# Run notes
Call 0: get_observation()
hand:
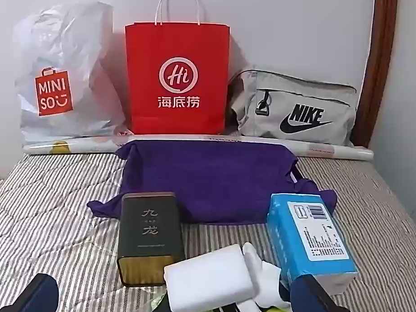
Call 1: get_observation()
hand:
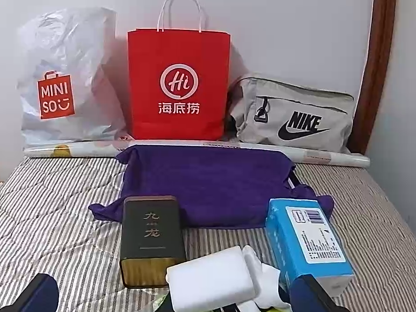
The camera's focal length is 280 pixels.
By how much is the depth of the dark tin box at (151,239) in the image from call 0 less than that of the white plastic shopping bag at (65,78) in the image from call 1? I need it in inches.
7.4 in
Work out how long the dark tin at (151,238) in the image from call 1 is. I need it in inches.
5.1 in
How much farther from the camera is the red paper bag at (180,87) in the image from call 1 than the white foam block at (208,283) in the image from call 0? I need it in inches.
13.7 in
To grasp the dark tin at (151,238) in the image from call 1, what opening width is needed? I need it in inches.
3.1 in
